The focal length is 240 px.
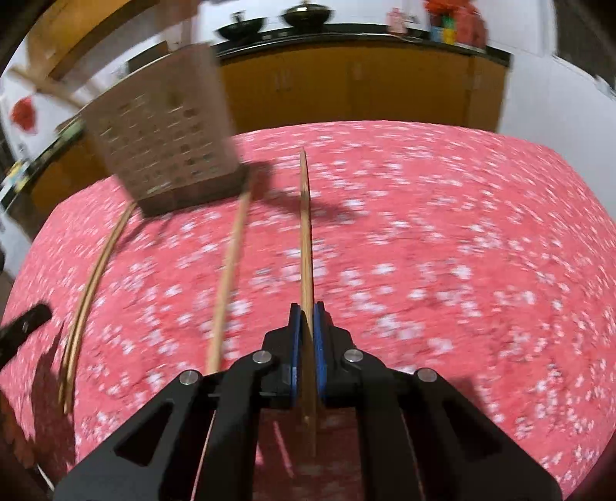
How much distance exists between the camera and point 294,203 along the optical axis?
193 mm

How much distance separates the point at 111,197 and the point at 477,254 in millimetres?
454

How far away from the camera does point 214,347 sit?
0.120 metres

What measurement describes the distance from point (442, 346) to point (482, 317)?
0.113 feet

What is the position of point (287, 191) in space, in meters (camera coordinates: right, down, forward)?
(-0.018, -0.052, 0.205)

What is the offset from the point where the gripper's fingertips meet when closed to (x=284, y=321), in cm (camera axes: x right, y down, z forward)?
(-1.4, 0.4, 0.0)

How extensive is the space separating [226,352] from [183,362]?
0.099 feet

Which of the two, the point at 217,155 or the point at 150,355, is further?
the point at 217,155

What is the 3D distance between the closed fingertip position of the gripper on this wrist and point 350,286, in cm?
3.0

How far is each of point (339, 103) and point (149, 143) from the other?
1.244m

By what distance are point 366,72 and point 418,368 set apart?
1.349 meters

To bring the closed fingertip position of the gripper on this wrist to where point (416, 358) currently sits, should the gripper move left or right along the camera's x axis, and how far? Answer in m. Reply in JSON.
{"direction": "right", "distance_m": 0.056}

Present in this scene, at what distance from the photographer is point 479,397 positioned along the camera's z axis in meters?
0.083

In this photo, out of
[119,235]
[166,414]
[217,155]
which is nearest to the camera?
[166,414]

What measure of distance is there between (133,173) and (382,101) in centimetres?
134.6

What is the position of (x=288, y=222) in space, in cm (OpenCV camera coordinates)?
(-1.5, -2.1, 17.9)

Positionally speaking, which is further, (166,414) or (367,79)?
(367,79)

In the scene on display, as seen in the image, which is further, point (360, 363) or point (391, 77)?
point (391, 77)

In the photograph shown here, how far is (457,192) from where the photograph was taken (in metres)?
0.185

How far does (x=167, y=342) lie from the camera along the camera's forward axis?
0.125 meters

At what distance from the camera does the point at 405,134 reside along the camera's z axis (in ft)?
0.864

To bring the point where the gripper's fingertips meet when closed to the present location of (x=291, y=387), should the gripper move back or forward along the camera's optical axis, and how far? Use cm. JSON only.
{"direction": "back", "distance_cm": 6.3}

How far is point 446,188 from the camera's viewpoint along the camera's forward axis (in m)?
0.189

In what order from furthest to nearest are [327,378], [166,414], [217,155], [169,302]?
[217,155] > [169,302] > [327,378] > [166,414]

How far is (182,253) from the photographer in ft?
0.565

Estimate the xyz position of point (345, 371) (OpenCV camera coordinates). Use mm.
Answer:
(13, 42, 74)

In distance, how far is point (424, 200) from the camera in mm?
180
